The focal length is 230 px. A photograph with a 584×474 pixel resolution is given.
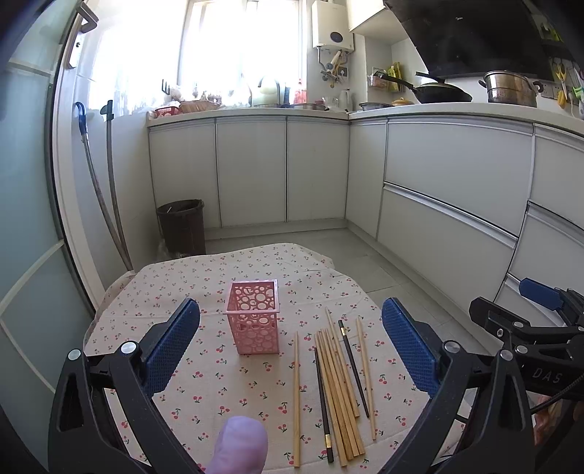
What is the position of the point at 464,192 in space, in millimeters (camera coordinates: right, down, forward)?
(580, -153, 582)

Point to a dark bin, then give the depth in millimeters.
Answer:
(181, 226), 984 millimeters

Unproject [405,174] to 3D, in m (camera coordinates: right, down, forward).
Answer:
(0.499, -0.280, 0.873)

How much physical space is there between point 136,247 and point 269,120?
97.0 centimetres

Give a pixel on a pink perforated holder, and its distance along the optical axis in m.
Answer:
(253,316), 0.293 m

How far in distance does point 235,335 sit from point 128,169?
96.0 cm

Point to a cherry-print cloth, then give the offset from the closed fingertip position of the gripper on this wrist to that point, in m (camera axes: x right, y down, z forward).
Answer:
[219,379], offset (-0.109, 0.178, 0.147)

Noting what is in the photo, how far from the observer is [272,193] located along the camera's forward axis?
4.356ft

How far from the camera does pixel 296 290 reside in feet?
1.607

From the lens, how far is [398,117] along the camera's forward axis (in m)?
0.835

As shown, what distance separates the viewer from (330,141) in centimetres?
128.0

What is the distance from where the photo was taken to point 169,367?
72 millimetres

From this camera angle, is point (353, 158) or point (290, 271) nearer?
point (290, 271)

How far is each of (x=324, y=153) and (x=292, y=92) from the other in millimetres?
795

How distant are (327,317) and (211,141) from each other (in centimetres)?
111.4

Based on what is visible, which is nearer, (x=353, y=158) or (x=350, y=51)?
(x=353, y=158)

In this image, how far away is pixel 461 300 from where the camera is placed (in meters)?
0.622

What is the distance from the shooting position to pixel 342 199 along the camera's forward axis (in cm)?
146.0

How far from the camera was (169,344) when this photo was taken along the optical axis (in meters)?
0.076

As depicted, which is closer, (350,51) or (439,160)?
(439,160)

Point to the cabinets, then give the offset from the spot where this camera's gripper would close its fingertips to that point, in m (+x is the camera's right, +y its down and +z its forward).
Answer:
(252, 171), offset (-0.228, -0.416, 1.115)
